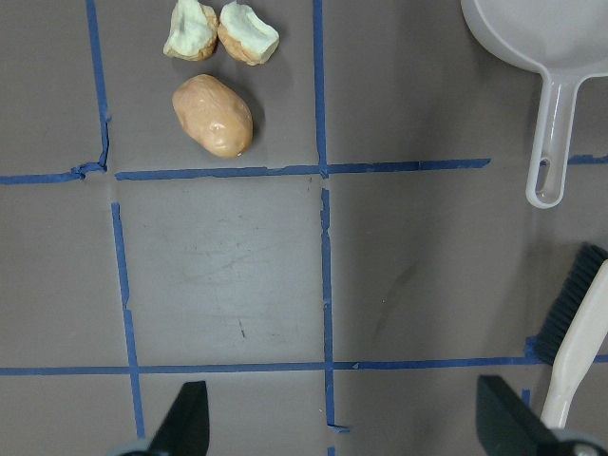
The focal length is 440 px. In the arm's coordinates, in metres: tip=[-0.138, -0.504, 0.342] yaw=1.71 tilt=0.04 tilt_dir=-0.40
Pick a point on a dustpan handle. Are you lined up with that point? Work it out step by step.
Dustpan handle: pixel (558, 99)
Going straight down, the gripper lands at: (325, 234)
Gap right in the picture: about 0.218 m
Gap up in the picture: about 0.136 m
Picture right, in the arm's axes = (cos(yaw), sin(yaw)) = (cos(1.71), sin(1.71)) = (-0.139, 0.990)
Picture up, in the arm's axes = (-sin(yaw), cos(yaw)) = (-0.990, -0.139)
Move = gap right * picture right + gap up * picture up = 0.218 * (-0.139, 0.990) + 0.136 * (-0.990, -0.139) = (-0.165, 0.197) m
Goal = tip + move = (-0.138, -0.504) + (-0.165, 0.197) = (-0.303, -0.307) m
Length of the move = sqrt((-0.165)^2 + 0.197^2) = 0.257 m
Lined up (within 0.02 m)? 0.257 >= 0.02, so no
